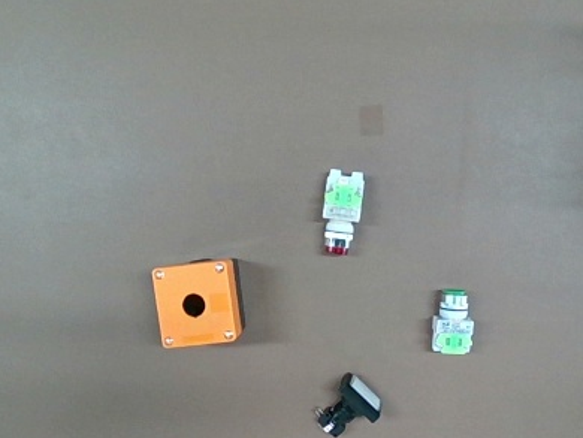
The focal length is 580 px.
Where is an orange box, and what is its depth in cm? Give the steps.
Position in the image: (198, 296)
Edges: (194, 263), (203, 345)
Size in pixels = sqrt((203 - 194)^2 + (345 - 263)^2) = 82 px
Physical size: about 7.7 cm
Distance = focal length * physical size / size in pixels = 580 * 7.7 / 82 = 54.5 cm
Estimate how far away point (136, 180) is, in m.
0.591
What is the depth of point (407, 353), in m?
0.610
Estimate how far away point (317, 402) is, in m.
0.618
